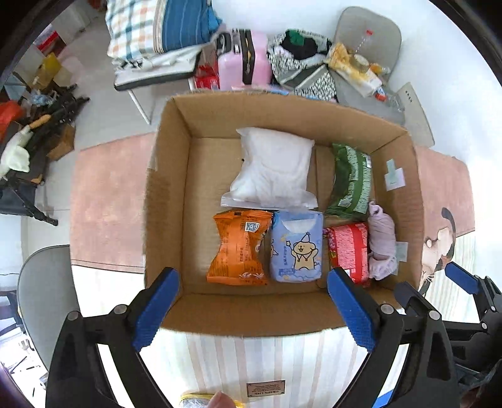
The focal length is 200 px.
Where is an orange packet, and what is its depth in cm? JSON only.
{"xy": [239, 247], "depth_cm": 22.7}
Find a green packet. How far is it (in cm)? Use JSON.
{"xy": [351, 182], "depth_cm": 24.1}
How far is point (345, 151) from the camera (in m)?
0.251
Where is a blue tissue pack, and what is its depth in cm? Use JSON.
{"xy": [296, 247], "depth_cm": 24.5}
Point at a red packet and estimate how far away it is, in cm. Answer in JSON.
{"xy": [350, 251], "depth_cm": 24.3}
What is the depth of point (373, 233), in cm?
24.4
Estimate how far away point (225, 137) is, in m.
0.274
